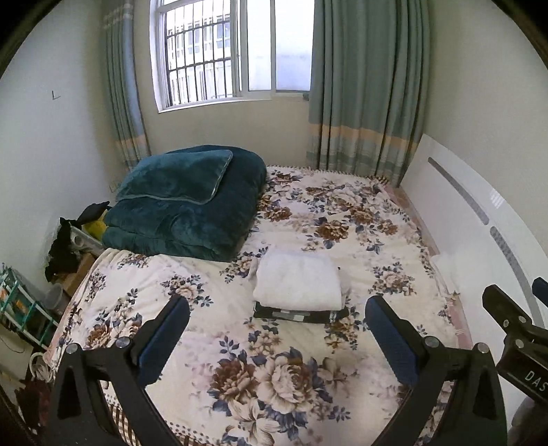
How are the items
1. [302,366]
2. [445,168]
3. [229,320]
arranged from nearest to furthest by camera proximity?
1. [302,366]
2. [229,320]
3. [445,168]

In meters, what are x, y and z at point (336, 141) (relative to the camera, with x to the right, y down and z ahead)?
(0.453, -0.601, 1.436)

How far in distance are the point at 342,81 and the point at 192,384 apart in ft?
5.68

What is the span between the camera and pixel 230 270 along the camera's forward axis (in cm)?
80.4

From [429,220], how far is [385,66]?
1.06 m

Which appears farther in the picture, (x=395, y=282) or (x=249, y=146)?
(x=249, y=146)

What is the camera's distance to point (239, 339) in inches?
23.17

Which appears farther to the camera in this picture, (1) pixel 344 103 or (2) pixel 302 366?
(1) pixel 344 103

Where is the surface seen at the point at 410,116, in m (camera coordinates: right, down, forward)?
(0.970, -0.777, 1.152)

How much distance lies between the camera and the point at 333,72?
110.8 centimetres

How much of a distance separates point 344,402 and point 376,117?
5.257 feet

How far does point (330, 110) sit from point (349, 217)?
79.4 centimetres

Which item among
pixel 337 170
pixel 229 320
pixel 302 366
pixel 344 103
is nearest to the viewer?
pixel 302 366

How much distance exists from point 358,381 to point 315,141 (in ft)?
4.77

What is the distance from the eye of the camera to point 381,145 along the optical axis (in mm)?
1368

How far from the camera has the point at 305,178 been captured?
134.3 centimetres

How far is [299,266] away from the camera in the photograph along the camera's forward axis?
632 millimetres

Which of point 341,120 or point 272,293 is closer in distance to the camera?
point 272,293

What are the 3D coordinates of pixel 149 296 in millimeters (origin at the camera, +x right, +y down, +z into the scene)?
(-483, 276, 686)

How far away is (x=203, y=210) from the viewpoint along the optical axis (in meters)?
0.87

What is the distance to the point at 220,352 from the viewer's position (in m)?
0.55

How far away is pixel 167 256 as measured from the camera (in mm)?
852

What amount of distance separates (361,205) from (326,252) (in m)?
0.43
